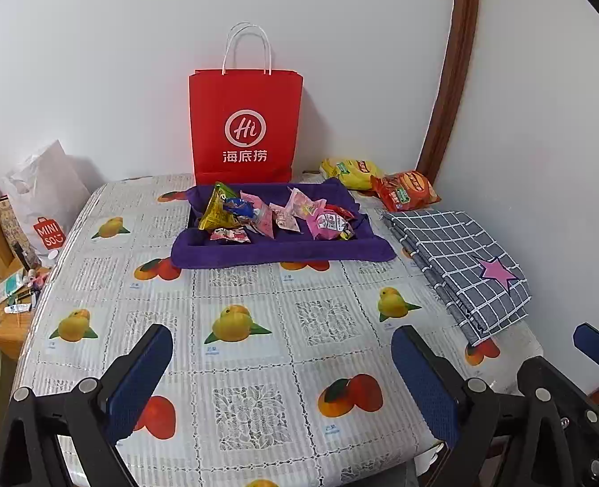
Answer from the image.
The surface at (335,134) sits 71.0 cm from the camera.
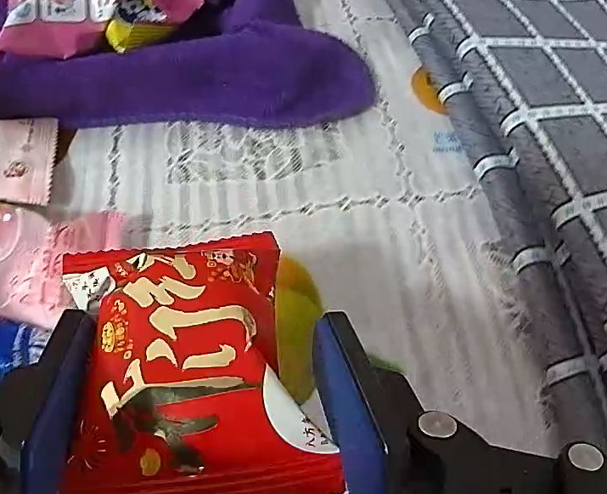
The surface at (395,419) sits 8.4 cm from the camera.
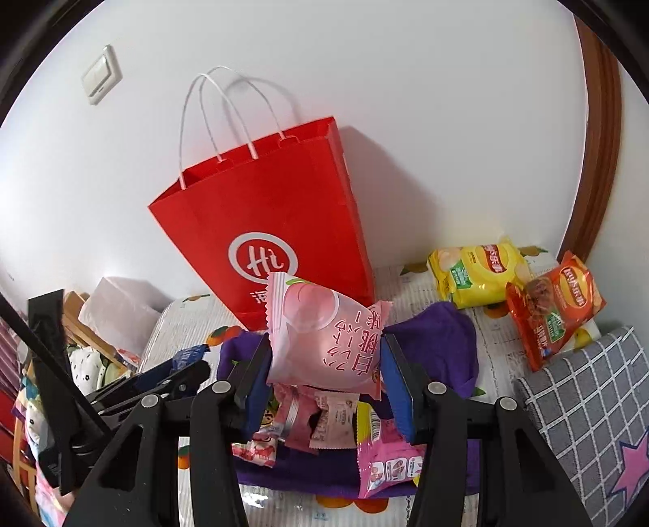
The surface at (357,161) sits 31.7 cm from the camera.
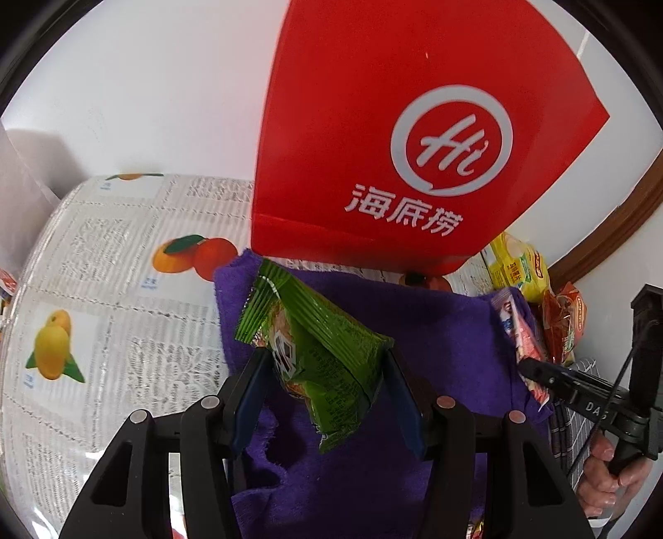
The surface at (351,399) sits 9.4 cm from the camera.
